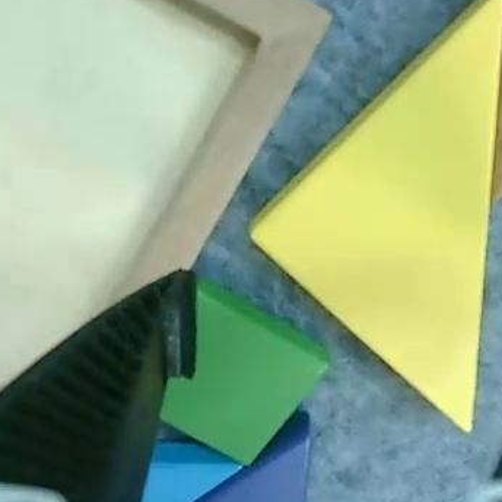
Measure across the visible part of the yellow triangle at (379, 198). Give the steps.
Physical span ≈ 4.1 cm
Edge pixels: (284, 191), (489, 208)
Span in the image = √((489 - 284)² + (208 - 191)²) = 206 px
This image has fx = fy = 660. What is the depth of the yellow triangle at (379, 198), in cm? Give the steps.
Depth = focal length × physical span / span in the image = 660 × 4.1 / 206 = 13.1 cm
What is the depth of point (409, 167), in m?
0.129
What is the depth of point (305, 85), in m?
0.134
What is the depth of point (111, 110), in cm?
13.3
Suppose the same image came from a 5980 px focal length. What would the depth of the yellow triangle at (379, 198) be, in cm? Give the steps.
Depth = focal length × physical span / span in the image = 5980 × 4.1 / 206 = 119.0 cm
